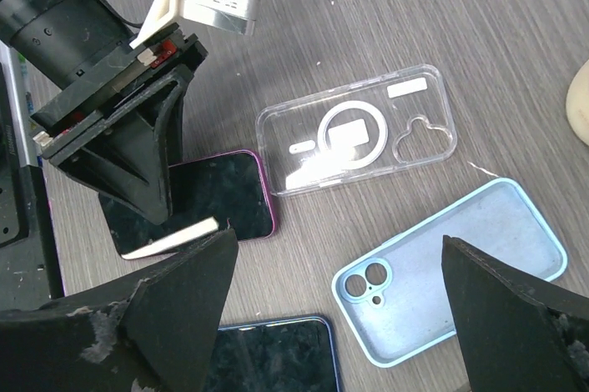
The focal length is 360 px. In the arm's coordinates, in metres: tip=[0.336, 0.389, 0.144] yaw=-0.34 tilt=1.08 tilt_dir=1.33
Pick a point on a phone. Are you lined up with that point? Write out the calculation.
Phone: at (274, 360)
Spot straight below the gripper: (369, 254)
Offset right in the picture ~ -0.072 m
Offset up in the picture ~ -0.078 m
Picture right, in the arm's axes = (cos(yaw), sin(yaw)) = (cos(-0.34), sin(-0.34)) = (0.943, -0.333)
Picture up, in the arm's axes = (-sin(yaw), cos(yaw)) = (0.333, 0.943)
Move = offset right * picture right + offset up * picture up = -0.072 * (0.943, -0.333) + (-0.078) * (0.333, 0.943) = (-0.094, -0.050) m
New position = tip + move = (0.336, 0.389) + (-0.094, -0.050) = (0.242, 0.339) m
Distance to move = sqrt((-0.094)**2 + (-0.050)**2) = 0.106 m
Lined up (within 0.02 m)? 0.106 >= 0.02, so no
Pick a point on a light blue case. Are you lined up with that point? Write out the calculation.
Light blue case: at (400, 316)
Spot straight below the gripper: (369, 254)
Offset right in the picture ~ 0.021 m
Offset up in the picture ~ -0.044 m
Picture right, in the arm's axes = (cos(yaw), sin(yaw)) = (cos(-0.34), sin(-0.34)) = (0.943, -0.333)
Picture up, in the arm's axes = (-sin(yaw), cos(yaw)) = (0.333, 0.943)
Move = offset right * picture right + offset up * picture up = 0.021 * (0.943, -0.333) + (-0.044) * (0.333, 0.943) = (0.005, -0.048) m
New position = tip + move = (0.336, 0.389) + (0.005, -0.048) = (0.341, 0.341) m
Distance to move = sqrt(0.005**2 + (-0.048)**2) = 0.048 m
Lined up (within 0.02 m)? 0.048 >= 0.02, so no
